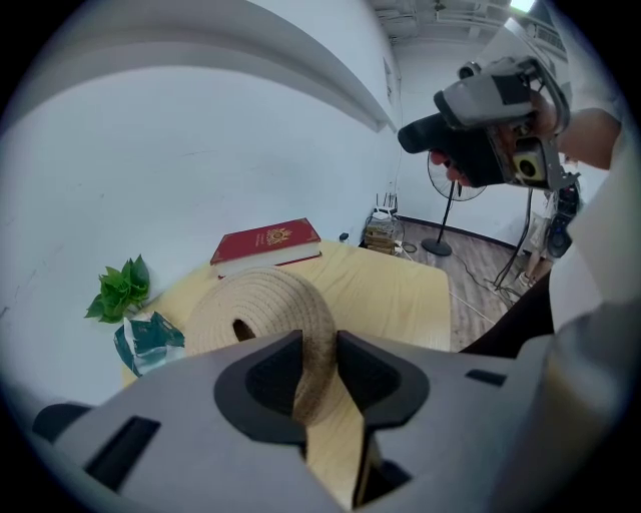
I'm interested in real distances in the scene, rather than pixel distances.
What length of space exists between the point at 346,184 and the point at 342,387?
1187 mm

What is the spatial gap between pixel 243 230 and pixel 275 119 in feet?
1.504

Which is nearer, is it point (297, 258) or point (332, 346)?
point (332, 346)

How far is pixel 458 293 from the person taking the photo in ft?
3.672

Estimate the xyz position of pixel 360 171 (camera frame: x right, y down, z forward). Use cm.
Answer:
(35.2, -77.3, 125.9)

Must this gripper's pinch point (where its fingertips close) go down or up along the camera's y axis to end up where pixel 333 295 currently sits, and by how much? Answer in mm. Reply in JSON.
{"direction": "down", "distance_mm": 23}

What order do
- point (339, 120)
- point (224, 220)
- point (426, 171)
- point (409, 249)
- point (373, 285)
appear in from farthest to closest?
point (426, 171) > point (409, 249) > point (339, 120) > point (224, 220) > point (373, 285)

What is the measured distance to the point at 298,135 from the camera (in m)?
0.582

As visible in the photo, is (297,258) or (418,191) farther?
(418,191)

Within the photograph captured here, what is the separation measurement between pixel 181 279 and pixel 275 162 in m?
0.527

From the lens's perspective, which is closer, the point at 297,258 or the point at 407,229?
the point at 297,258

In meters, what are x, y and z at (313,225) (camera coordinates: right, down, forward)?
(-0.044, -0.176, 0.872)

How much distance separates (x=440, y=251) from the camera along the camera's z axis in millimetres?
1608

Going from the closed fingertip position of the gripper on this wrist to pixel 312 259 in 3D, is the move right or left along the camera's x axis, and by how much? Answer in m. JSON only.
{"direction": "left", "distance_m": 0.030}

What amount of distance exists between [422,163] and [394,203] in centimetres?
95.2

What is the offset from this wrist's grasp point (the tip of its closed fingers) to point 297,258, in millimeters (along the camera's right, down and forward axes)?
(-68, -48, 272)

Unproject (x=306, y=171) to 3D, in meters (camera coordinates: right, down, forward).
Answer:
(-0.073, -0.422, 0.698)

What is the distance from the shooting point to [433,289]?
0.910 feet

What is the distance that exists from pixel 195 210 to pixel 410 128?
500 mm

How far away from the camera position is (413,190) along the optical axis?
7.178 ft

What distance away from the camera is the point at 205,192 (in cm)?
35.7

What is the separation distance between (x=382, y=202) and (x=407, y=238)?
0.652 metres

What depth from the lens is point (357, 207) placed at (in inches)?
54.88

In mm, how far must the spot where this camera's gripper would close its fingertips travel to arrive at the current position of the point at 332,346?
16

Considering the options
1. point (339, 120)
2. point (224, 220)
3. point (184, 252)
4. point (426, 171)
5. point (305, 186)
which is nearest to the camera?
point (184, 252)

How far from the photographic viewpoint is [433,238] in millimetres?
1863

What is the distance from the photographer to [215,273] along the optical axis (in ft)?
1.179
